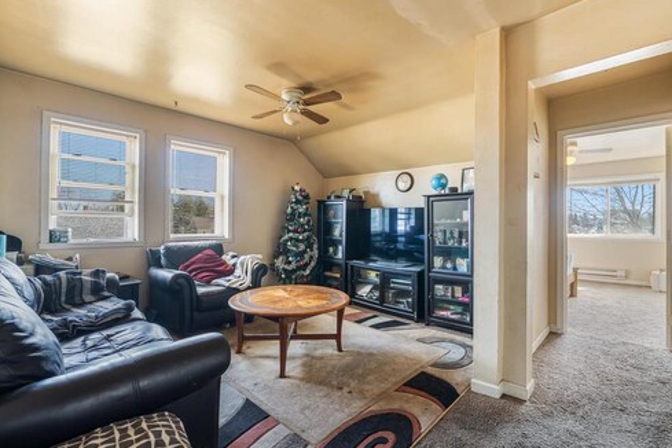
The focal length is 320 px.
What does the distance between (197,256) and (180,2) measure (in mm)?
2677

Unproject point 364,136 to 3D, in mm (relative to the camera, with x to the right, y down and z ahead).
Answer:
(434, -1247, 4590)

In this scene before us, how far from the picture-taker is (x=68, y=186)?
3.55 metres

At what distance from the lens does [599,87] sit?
3064 millimetres

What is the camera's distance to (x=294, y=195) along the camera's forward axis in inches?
200

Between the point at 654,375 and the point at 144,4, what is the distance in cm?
454

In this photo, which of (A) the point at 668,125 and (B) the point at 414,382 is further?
(A) the point at 668,125

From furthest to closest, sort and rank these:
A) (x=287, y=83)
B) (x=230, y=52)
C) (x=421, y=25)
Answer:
(x=287, y=83) > (x=230, y=52) > (x=421, y=25)

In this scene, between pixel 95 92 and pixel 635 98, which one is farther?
pixel 95 92

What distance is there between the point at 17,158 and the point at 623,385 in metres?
5.52

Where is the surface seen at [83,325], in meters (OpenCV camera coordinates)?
(-1.66, 0.67, 2.23)

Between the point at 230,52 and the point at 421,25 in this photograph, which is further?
the point at 230,52

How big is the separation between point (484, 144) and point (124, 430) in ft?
7.90

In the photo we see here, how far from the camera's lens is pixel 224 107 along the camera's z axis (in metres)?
3.96

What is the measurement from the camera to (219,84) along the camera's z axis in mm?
3284

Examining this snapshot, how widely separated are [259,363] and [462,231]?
2652mm

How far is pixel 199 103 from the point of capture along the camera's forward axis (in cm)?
385

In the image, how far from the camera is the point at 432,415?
1.97 m

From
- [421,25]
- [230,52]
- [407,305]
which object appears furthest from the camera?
[407,305]

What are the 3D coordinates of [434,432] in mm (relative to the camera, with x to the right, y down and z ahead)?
(571, 1182, 1814)

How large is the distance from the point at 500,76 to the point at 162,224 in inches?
154

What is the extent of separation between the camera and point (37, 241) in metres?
3.31

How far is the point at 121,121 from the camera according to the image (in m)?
3.77
